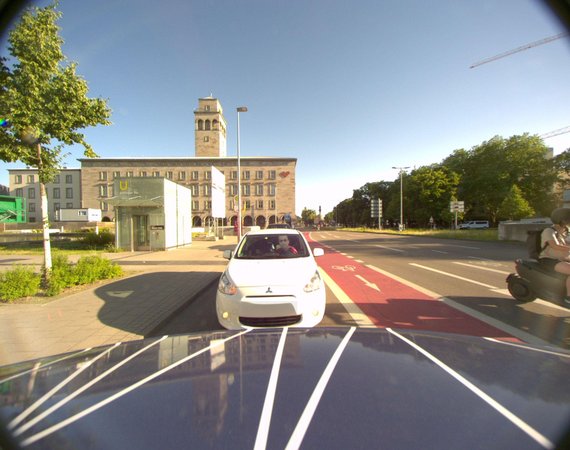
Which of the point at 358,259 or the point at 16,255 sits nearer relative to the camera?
the point at 358,259

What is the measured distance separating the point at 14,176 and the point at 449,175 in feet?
399

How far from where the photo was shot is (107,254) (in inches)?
430

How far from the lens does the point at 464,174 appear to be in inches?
2341

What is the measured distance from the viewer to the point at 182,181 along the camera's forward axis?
55.4m

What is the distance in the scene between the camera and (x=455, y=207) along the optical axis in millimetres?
31123

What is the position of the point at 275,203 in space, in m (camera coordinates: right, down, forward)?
(-3.08, -6.57, 56.22)

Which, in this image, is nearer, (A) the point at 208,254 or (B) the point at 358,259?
(B) the point at 358,259

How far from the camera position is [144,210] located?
11265 mm

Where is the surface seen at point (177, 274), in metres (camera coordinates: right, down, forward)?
(-3.53, 1.55, 6.50)

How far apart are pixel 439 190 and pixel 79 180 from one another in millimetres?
103566

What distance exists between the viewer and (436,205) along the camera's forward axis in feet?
167

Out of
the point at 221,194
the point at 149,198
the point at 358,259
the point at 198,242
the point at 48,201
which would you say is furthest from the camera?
the point at 48,201

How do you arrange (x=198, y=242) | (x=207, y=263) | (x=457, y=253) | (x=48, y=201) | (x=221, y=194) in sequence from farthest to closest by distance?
(x=48, y=201)
(x=221, y=194)
(x=198, y=242)
(x=457, y=253)
(x=207, y=263)

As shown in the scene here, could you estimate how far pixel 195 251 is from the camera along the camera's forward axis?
12.3 metres

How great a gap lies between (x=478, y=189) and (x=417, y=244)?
59032mm

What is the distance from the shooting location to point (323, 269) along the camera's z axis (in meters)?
7.32

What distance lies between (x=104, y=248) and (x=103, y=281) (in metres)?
10.6

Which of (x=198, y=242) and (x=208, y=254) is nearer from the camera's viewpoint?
(x=208, y=254)

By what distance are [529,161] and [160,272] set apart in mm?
82305

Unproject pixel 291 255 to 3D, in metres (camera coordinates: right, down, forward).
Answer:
(0.12, 0.64, 4.48)

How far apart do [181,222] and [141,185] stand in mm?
3130

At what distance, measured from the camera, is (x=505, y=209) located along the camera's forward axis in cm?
2725
